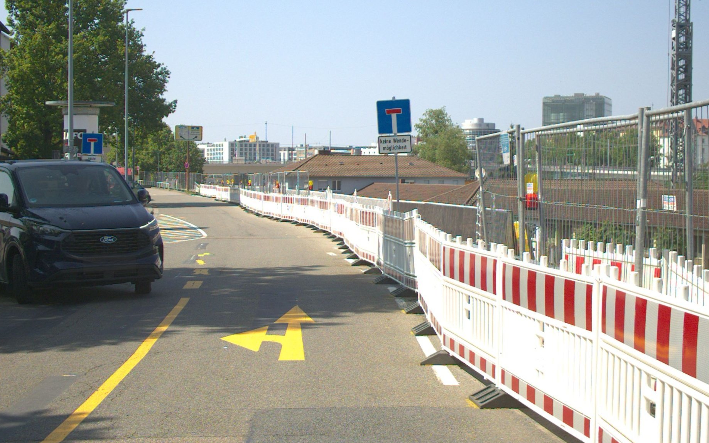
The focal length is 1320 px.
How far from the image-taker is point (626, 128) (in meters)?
8.87

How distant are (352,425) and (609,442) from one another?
7.19ft

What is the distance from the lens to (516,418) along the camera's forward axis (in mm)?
8752

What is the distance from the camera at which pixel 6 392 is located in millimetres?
10239

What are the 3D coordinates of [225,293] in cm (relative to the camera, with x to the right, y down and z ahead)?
(-181, 100, 1857)

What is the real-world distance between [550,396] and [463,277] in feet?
8.58

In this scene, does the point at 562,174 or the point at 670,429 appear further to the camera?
the point at 562,174

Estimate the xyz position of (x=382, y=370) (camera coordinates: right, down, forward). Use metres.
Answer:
(0.24, 1.25, 11.17)

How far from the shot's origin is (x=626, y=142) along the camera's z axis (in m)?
8.83

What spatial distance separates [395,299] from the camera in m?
17.3

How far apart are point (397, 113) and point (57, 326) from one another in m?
9.62

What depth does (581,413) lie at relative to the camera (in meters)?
7.45

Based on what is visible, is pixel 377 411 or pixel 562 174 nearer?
pixel 377 411

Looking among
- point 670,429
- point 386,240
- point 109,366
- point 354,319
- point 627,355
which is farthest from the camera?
point 386,240

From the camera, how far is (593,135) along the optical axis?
967cm

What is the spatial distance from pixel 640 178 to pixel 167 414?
356cm

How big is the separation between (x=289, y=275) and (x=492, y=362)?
39.7 ft

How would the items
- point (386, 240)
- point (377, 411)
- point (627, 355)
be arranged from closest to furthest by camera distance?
point (627, 355) → point (377, 411) → point (386, 240)

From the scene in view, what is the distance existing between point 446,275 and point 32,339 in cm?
450

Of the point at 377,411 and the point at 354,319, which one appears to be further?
the point at 354,319

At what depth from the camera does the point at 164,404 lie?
9.57m

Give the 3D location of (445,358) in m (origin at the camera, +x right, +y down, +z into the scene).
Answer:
(0.77, 1.14, 11.10)

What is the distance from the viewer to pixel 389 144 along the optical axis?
903 inches
